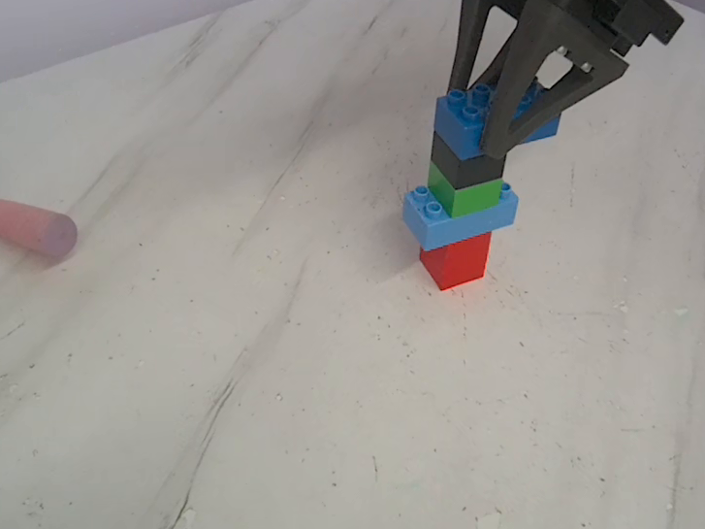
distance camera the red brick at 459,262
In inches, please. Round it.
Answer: Somewhere near 16 inches.
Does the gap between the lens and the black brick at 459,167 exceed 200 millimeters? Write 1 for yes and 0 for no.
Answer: 1
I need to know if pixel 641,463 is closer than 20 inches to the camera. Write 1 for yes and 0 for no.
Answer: 1
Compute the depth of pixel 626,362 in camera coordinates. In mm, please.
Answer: Approximately 387 millimeters.
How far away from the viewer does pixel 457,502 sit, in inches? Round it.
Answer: 13 inches.
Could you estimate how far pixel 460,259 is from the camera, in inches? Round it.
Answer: That's 16 inches.
